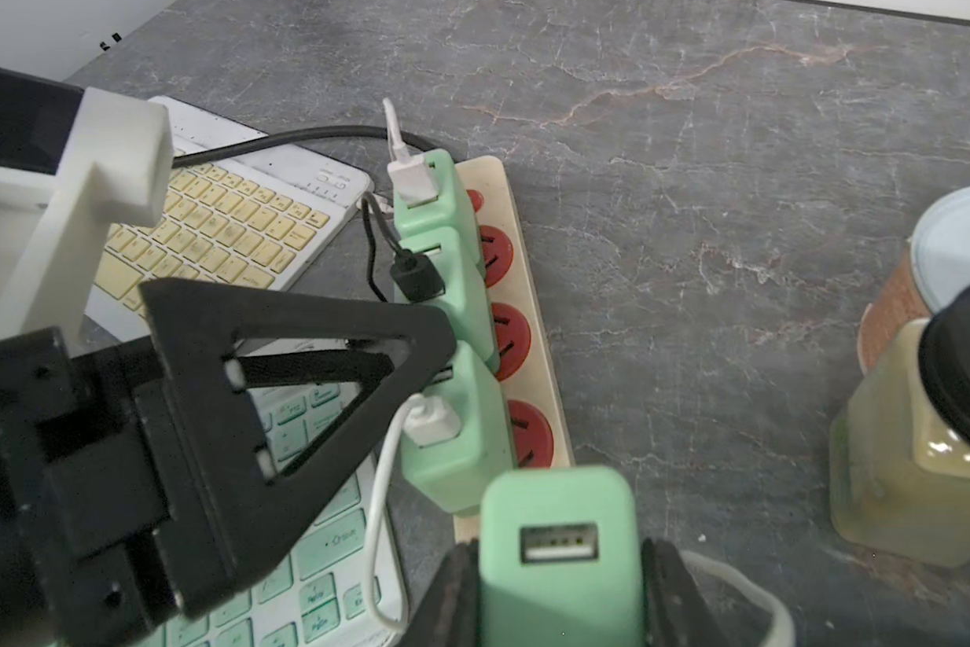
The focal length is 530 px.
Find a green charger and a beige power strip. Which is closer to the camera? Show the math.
Green charger: pixel (558, 551), depth ≈ 8.4 cm
Beige power strip: pixel (527, 374), depth ≈ 21.7 cm
Compare the depths: 8.4 < 21.7
Answer: green charger
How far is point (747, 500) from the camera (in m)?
0.205
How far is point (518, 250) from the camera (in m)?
0.254
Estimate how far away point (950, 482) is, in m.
0.130
